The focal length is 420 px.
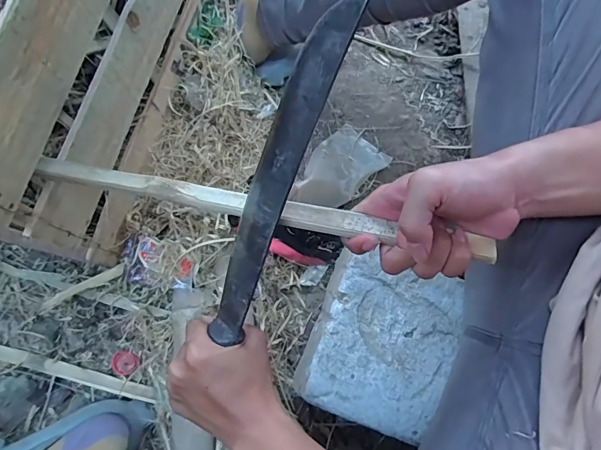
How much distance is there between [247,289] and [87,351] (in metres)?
0.354

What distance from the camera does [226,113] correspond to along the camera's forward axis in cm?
58.5

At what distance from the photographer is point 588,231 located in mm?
326

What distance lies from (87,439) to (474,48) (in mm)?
751

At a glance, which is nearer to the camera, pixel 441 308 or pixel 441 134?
pixel 441 308

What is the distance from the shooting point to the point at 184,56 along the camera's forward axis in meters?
0.600

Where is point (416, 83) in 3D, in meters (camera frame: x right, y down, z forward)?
(0.185, -0.227, 0.667)

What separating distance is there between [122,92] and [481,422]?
0.470 m

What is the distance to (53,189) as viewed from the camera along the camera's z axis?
0.390 metres

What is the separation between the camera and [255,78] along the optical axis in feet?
2.075

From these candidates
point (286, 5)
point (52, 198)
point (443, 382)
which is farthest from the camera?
point (286, 5)

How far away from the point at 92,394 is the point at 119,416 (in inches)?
2.55

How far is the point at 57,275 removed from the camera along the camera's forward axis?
1.918 ft

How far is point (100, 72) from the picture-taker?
42.1 cm

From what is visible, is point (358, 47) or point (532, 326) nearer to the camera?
point (532, 326)

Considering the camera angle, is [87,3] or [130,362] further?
[130,362]

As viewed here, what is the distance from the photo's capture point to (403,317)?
1.568 ft

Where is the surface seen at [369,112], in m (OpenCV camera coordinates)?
(0.109, -0.176, 0.652)

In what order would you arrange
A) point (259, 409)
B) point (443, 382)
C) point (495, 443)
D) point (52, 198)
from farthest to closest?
point (443, 382)
point (52, 198)
point (259, 409)
point (495, 443)

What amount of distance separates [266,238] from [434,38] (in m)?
0.545

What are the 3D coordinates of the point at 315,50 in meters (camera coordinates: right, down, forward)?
(0.010, -0.115, 0.274)

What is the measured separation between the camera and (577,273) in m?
0.307

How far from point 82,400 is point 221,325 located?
0.326m
